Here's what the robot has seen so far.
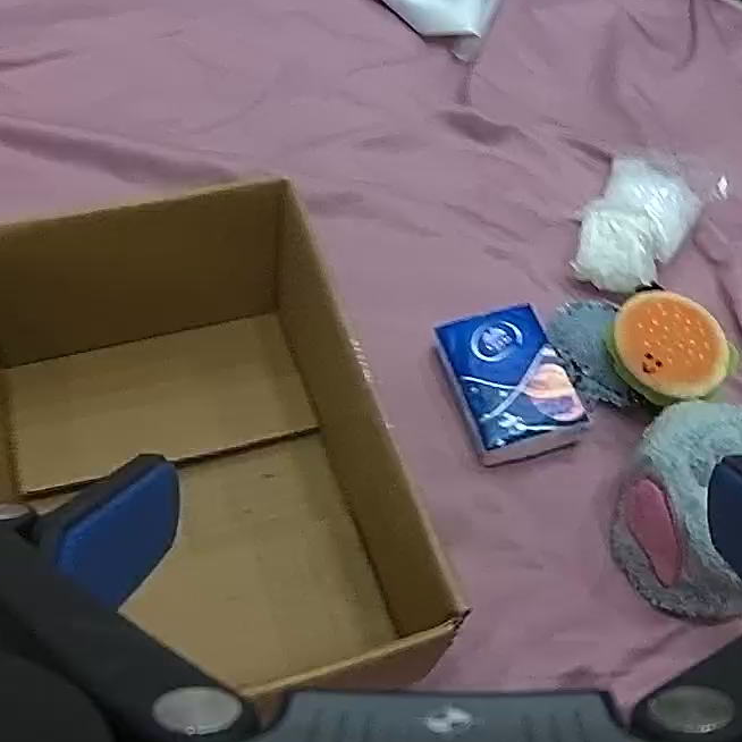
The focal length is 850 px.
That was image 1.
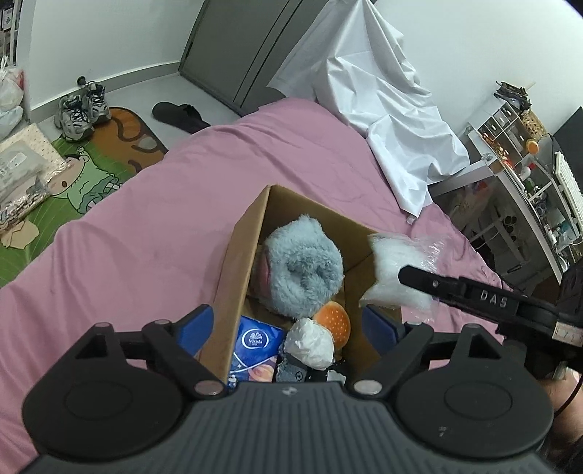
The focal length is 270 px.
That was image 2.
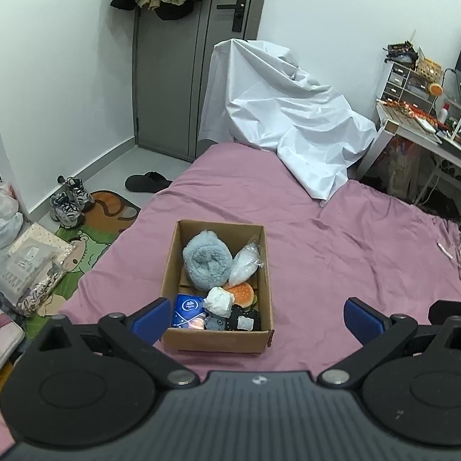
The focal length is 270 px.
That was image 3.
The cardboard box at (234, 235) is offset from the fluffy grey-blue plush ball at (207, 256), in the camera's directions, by 4.1 cm to the right, 3.4 cm up and 5.5 cm forward.
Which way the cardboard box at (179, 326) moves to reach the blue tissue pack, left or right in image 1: right.
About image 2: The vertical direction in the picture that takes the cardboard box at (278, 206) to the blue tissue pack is down.
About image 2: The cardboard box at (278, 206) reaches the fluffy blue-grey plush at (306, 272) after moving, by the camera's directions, 2.8 cm to the right, 6.6 cm down and 2.7 cm back.
